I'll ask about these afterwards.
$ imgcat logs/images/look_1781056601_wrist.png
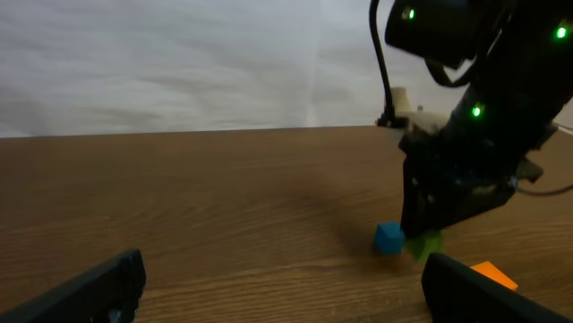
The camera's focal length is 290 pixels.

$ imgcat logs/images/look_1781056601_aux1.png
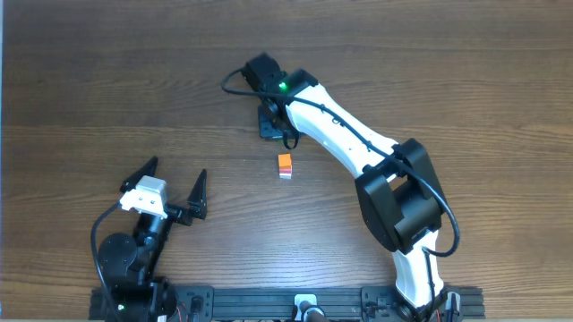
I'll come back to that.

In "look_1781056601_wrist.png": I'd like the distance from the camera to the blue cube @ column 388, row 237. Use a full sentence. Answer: Seen from the camera, the blue cube @ column 388, row 237 lies at a depth of 33.9 cm.
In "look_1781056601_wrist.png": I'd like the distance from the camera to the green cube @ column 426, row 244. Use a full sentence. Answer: The range from the camera to the green cube @ column 426, row 244 is 28.5 cm.
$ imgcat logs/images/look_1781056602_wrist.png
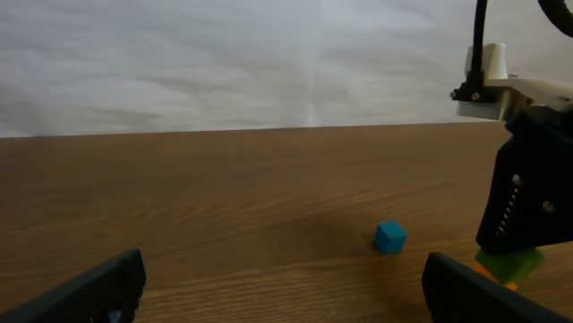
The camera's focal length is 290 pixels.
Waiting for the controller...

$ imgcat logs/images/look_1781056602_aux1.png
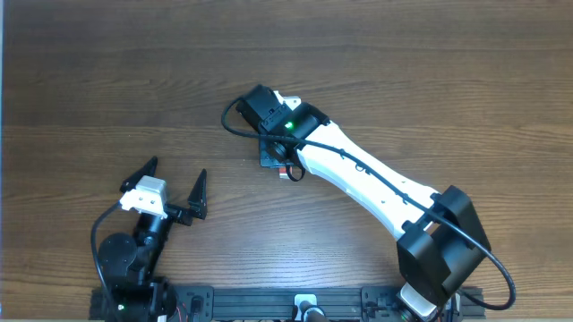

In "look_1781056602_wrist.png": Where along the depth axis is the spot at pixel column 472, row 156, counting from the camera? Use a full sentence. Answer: The spot at pixel column 472, row 156 appears at a camera distance of 61.0 cm.
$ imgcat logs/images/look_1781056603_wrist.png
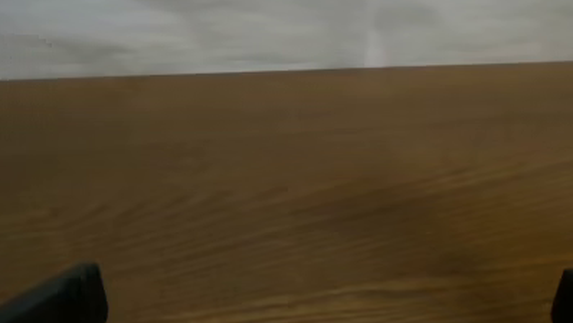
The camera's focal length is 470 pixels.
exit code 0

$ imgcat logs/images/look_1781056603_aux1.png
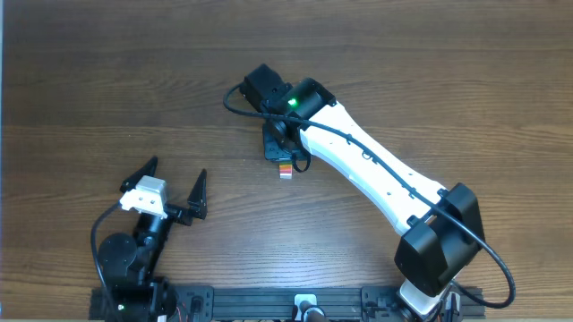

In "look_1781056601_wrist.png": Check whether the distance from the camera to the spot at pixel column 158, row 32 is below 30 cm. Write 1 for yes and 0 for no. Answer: 0
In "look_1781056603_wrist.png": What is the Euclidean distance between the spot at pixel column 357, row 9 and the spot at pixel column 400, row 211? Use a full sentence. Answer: From the spot at pixel column 357, row 9 to the spot at pixel column 400, row 211 it is 32.9 cm.
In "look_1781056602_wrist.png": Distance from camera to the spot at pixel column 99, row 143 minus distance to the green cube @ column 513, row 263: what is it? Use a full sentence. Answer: The extra depth of the spot at pixel column 99, row 143 over the green cube @ column 513, row 263 is 33.3 cm.
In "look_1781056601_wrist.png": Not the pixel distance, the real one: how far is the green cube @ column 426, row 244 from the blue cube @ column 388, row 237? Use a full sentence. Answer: The blue cube @ column 388, row 237 lies at a distance from the green cube @ column 426, row 244 of about 5.8 cm.
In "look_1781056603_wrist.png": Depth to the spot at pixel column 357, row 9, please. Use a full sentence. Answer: From the lens, the spot at pixel column 357, row 9 is about 61.5 cm away.
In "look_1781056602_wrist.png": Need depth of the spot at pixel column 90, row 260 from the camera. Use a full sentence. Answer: By my estimate, the spot at pixel column 90, row 260 is 30.6 cm from the camera.
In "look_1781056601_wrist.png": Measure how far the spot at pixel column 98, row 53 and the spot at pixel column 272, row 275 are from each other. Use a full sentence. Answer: The distance from the spot at pixel column 98, row 53 to the spot at pixel column 272, row 275 is 47.6 cm.
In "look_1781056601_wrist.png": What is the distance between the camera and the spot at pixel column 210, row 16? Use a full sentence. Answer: The spot at pixel column 210, row 16 has a depth from the camera of 51.8 cm.
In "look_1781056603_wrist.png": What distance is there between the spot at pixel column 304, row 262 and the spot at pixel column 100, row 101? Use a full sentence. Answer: Between the spot at pixel column 304, row 262 and the spot at pixel column 100, row 101, the distance is 33.6 cm.
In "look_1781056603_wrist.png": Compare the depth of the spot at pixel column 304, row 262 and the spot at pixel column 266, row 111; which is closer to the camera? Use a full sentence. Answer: Between the spot at pixel column 304, row 262 and the spot at pixel column 266, row 111, the one more in the foreground is the spot at pixel column 304, row 262.
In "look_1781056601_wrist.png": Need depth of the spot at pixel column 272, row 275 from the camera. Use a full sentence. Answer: The camera sees the spot at pixel column 272, row 275 at a depth of 30.8 cm.
